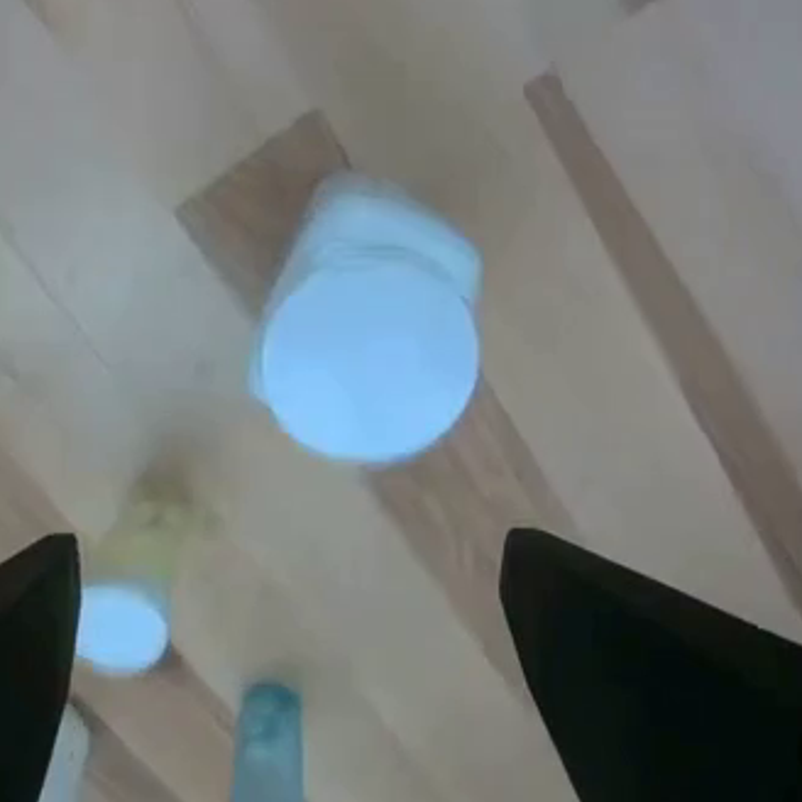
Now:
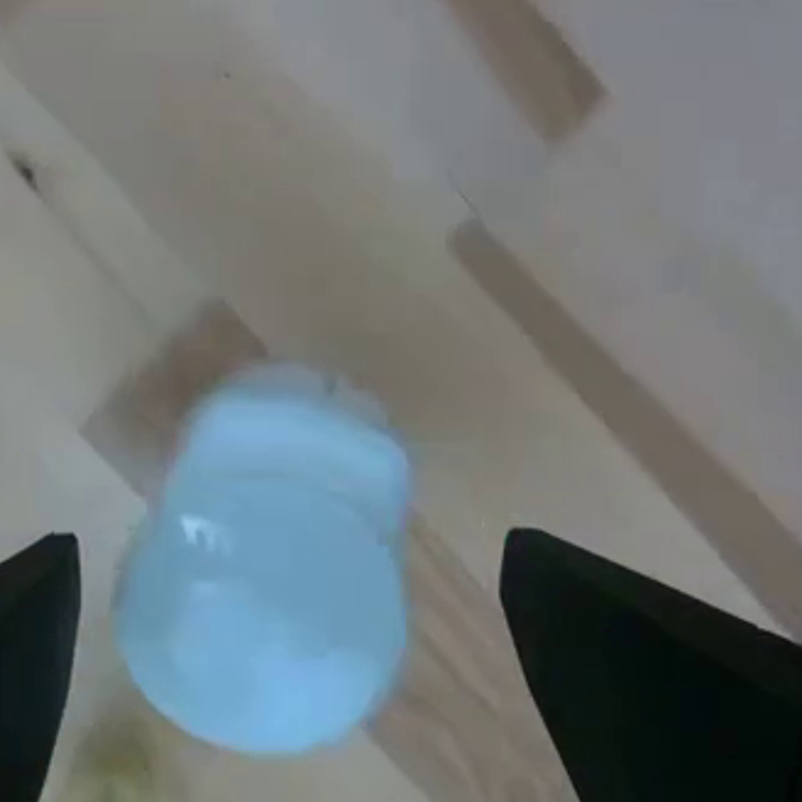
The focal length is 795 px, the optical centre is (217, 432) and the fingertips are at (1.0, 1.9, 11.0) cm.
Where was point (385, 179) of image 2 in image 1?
[481, 23]
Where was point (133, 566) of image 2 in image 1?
[271, 317]
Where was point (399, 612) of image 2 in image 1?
[471, 376]
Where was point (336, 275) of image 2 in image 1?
[422, 103]
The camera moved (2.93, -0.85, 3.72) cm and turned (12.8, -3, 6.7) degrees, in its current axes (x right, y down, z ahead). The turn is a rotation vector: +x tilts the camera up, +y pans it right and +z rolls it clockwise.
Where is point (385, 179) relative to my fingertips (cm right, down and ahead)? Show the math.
Match in image 1: (481, 23)
Lens distortion: small
Without the rotation = (481, 23) rotated by (-12.8, 3, -6.7) degrees = (466, 195)
Disparity in x = 466 - 385 = 81 px
Pixels from centre = 466 - 217 = 249 px
Depth = (focal length * move right - pixels from centre * move ahead) / disparity = (795 * 2.93 - 249 * 3.72) / 81 = (2329.35 - 926.28) / 81 = 1403.07 / 81 = 17.3 cm
Right of the camera = (x - centre x) * depth / focal length = (385 - 217) * 17.3 / 795 = 3.7 cm
Down from the camera = (y - centre y) * depth / focal length = (179 - 432) * 17.3 / 795 = -5.5 cm
From the fingertips = (right, down, depth) - fingertips = (3.7, -5.5, 17.3) - (1.0, 1.9, 11.0) = (2.7, -7.4, 6.3) cm
Would the fingertips close on that exact spot? no
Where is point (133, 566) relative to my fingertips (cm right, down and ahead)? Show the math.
Match in image 1: (271, 317)
Lens distortion: small
Without the rotation = (271, 317) rotated by (-12.8, 3, -6.7) degrees = (309, 487)
Disparity in x = 309 - 133 = 176 px
Pixels from centre = 309 - 217 = 92 px
Depth = (focal length * move right - pixels from centre * move ahead) / disparity = (795 * 2.93 - 92 * 3.72) / 176 = (2329.35 - 342.24) / 176 = 1987.11 / 176 = 11.3 cm
Right of the camera = (x - centre x) * depth / focal length = (133 - 217) * 11.3 / 795 = -1.2 cm
Down from the camera = (y - centre y) * depth / focal length = (566 - 432) * 11.3 / 795 = 1.9 cm
From the fingertips = (right, down, depth) - fingertips = (-1.2, 1.9, 11.3) - (1.0, 1.9, 11.0) = (-2.2, 0.0, 0.3) cm
Would the fingertips close on that exact spot? maybe
